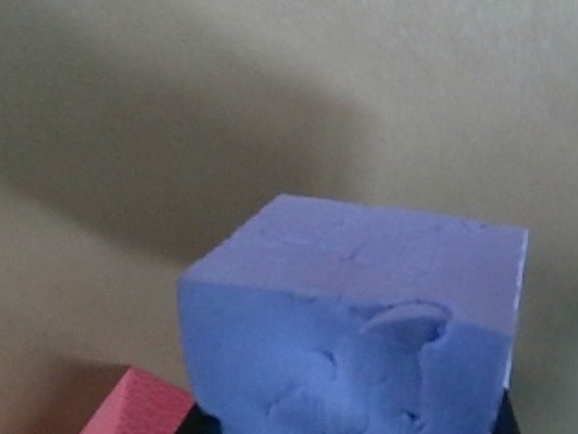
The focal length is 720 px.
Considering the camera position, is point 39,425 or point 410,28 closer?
point 410,28

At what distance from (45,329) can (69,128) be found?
7.3 cm

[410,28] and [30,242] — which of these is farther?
[30,242]

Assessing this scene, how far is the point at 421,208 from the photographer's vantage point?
0.823 ft

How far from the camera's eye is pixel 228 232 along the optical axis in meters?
0.251

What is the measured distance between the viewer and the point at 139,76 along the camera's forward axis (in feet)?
0.747

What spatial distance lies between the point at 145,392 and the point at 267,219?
0.420 ft

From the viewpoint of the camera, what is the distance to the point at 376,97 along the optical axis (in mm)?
234

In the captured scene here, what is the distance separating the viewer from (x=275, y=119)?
235 mm

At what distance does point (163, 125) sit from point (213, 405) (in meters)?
0.116

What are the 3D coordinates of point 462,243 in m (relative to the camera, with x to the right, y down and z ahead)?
(0.037, 0.006, 0.150)

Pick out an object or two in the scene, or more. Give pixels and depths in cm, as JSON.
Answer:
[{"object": "purple block", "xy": [352, 394], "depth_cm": 13.0}]

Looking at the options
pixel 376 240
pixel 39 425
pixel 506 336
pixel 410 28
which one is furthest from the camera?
pixel 39 425

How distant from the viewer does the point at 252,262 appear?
13.9 cm

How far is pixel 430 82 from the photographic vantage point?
0.763 feet

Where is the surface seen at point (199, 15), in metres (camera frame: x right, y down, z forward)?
(-0.027, -0.061, 0.221)

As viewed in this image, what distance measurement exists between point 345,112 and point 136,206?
0.075 m

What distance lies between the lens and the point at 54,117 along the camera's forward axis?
23.1cm
